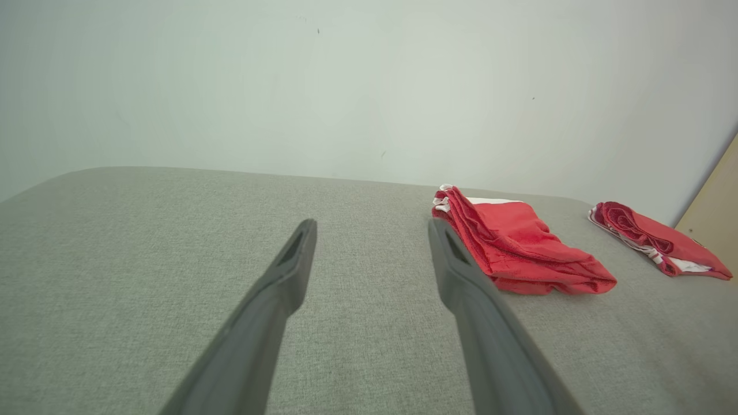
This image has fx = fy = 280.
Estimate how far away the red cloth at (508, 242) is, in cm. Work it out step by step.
True size: about 16.7 cm
Opposite edges: (444, 191), (572, 293)
Size in pixels = sqrt((572 - 444)^2 + (293 - 191)^2) = 164 px
Depth = focal length * true size / size in pixels = 280 * 16.7 / 164 = 28.5 cm
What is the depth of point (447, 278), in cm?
8.2
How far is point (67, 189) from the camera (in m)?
0.345
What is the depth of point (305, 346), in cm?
19.8
